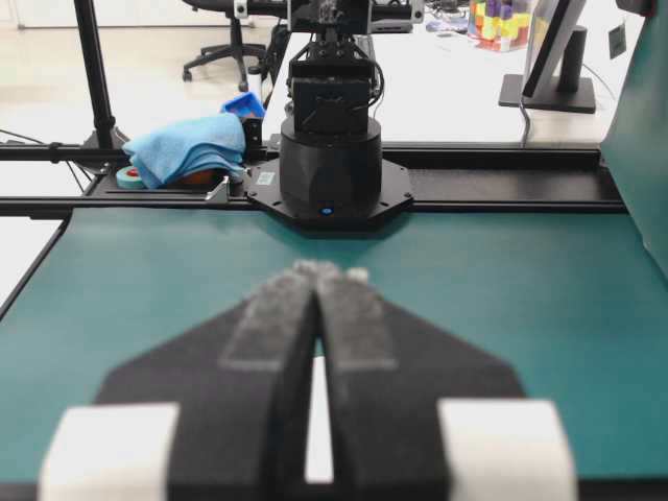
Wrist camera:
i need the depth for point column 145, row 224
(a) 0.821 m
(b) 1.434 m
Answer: a
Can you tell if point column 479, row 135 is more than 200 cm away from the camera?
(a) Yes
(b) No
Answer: b
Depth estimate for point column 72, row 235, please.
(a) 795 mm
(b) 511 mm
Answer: a
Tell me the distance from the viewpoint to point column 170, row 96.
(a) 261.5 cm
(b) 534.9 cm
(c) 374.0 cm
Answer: c
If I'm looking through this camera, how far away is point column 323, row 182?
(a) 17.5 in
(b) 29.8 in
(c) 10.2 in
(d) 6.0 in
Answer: b
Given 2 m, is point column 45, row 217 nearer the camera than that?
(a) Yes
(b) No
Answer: a
